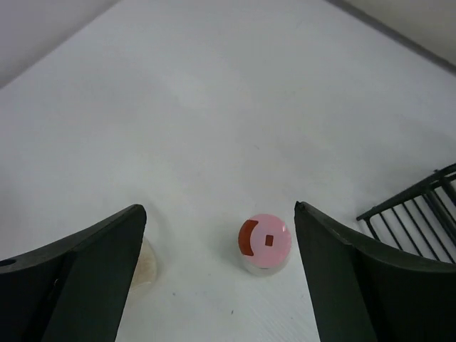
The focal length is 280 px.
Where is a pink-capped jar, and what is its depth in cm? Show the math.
Location: (265, 236)
Endpoints: (238, 244), (291, 244)
Apparent span = 291 - 238 = 53 px
Physical span ≈ 4.6 cm
Depth = focal length × physical span / apparent span = 280 × 4.6 / 53 = 24.3 cm
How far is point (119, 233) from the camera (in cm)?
11.6
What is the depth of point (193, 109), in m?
0.42
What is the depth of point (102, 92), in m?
0.45
